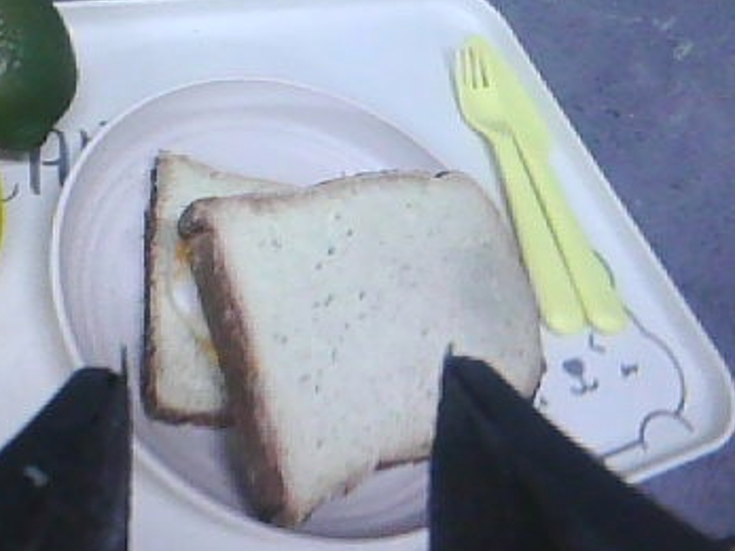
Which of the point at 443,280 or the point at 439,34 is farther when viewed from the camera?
the point at 439,34

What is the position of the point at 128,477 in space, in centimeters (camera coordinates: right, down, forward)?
(-2.5, 2.1, 11.1)

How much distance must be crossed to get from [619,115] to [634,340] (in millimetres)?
147

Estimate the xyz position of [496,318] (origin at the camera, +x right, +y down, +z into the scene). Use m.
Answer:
(0.048, 0.016, 0.399)

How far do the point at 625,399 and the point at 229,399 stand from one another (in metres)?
0.211

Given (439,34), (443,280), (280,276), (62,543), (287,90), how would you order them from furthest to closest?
(439,34), (287,90), (443,280), (280,276), (62,543)

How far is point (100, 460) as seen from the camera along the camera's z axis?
96 millimetres

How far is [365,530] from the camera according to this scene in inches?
14.66

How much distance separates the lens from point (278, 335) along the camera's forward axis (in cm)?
33.3

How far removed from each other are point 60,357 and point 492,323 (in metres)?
0.157

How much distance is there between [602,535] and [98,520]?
4.5cm

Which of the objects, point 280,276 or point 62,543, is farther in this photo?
point 280,276

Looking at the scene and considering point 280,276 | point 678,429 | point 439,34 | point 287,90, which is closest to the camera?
point 280,276

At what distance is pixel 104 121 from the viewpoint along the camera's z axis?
41.1 centimetres

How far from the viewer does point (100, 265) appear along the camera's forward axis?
38.0 cm

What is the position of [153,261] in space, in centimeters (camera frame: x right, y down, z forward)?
(-7.6, -0.5, 36.7)

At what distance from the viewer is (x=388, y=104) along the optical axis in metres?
0.493

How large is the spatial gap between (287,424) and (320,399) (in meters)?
0.016

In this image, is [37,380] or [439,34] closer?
[37,380]

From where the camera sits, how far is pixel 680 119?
606mm

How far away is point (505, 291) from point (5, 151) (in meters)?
0.197

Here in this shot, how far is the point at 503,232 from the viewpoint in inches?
16.31

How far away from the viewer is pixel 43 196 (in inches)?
14.99
